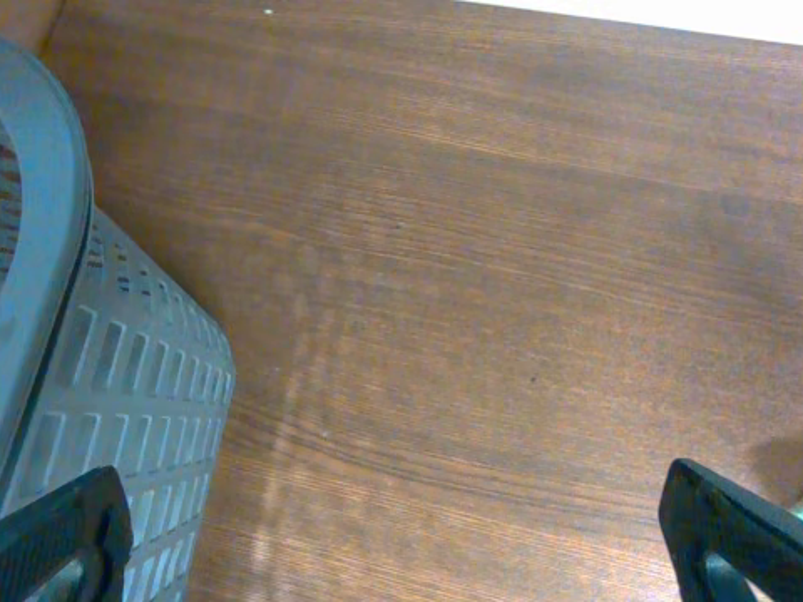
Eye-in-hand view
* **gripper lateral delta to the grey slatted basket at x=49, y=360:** 9.9 cm to the left
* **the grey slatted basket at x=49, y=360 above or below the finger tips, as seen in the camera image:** above
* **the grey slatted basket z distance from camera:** 15.3 cm
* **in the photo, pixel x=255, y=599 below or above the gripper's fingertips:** below
